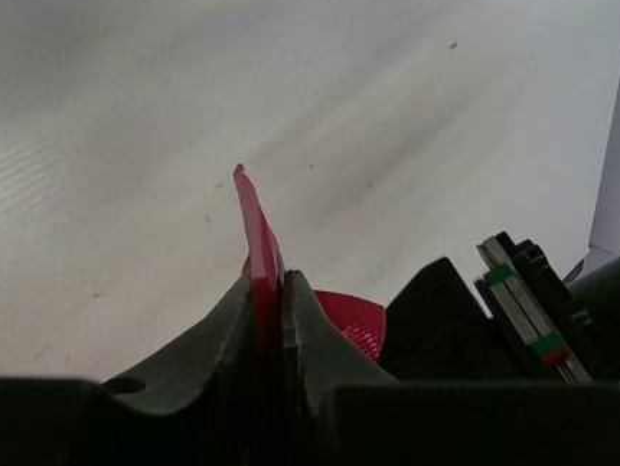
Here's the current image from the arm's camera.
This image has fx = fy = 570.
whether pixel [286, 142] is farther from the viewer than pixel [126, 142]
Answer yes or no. Yes.
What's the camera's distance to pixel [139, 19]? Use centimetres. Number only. 22.2
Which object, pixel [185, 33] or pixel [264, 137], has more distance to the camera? pixel [264, 137]
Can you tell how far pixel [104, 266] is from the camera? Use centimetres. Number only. 26.7
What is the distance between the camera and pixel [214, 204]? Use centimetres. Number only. 29.3
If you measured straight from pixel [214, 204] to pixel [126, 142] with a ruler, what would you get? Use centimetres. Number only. 6.3
